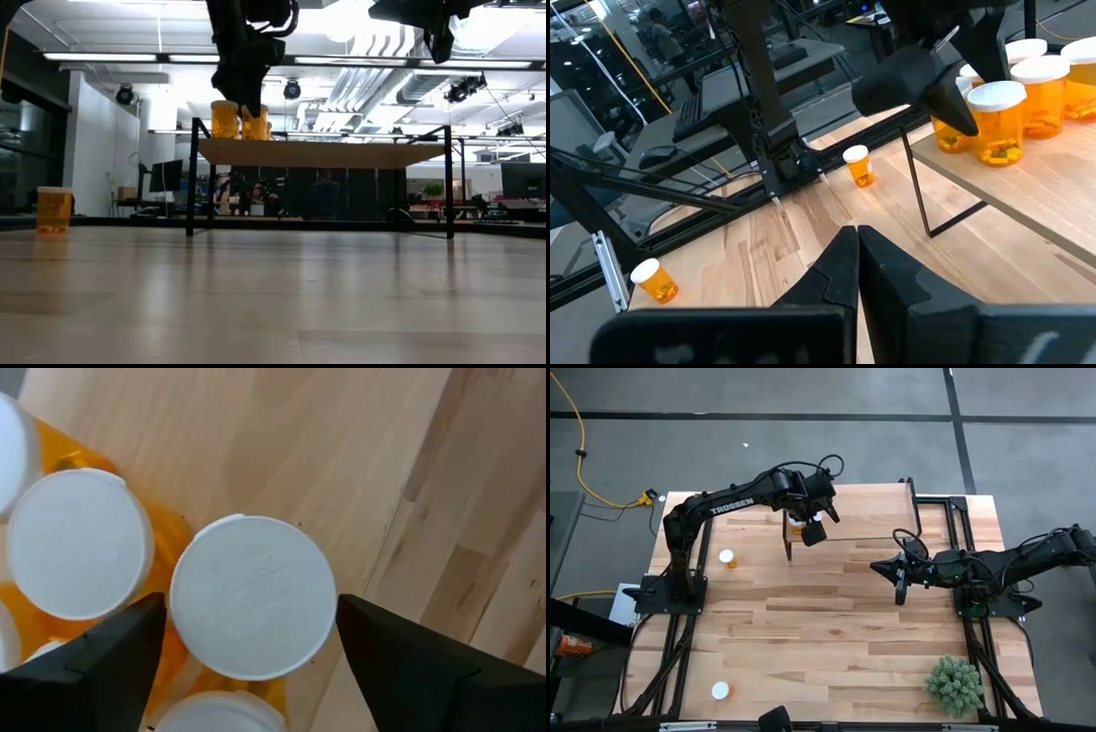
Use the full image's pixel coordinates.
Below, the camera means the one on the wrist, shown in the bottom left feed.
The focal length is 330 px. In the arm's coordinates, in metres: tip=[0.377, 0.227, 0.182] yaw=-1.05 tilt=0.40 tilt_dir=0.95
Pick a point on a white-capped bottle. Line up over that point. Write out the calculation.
White-capped bottle: at (252, 610)
Where the gripper would land: (259, 609)
Error right in the image ≈ 0.000 m
Error up in the image ≈ 0.002 m
Image right, in the arm's axes = (cos(yaw), sin(yaw)) = (cos(-1.05), sin(-1.05)) = (0.498, -0.867)
Image up, in the arm's axes = (-sin(yaw), cos(yaw)) = (0.867, 0.498)
Move = error right × image right + error up × image up = 0.000 × (0.498, -0.867) + 0.002 × (0.867, 0.498) = (0.002, 0.001) m
Goal = tip + move = (0.377, 0.227) + (0.002, 0.001) = (0.379, 0.228) m
Length of the move = √(0.002² + 0.001²) = 0.002 m
Lined up already (within 0.02 m)? 0.002 < 0.02, so yes
